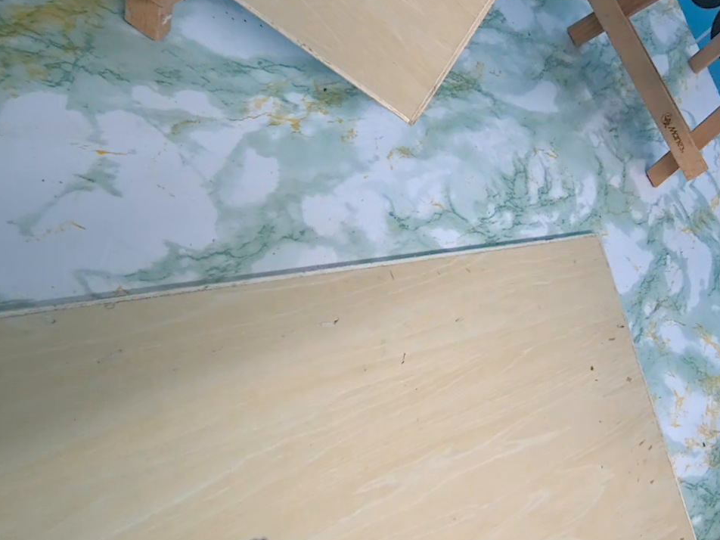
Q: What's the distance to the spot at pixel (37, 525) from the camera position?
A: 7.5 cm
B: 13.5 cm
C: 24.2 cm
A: C
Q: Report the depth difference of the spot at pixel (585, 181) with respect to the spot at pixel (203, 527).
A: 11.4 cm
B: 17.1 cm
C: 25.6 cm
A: B
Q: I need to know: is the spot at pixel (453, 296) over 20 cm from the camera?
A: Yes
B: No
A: A
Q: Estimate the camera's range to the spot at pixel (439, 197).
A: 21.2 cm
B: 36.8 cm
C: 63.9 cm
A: B
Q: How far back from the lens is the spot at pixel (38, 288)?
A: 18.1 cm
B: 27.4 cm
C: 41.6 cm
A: B
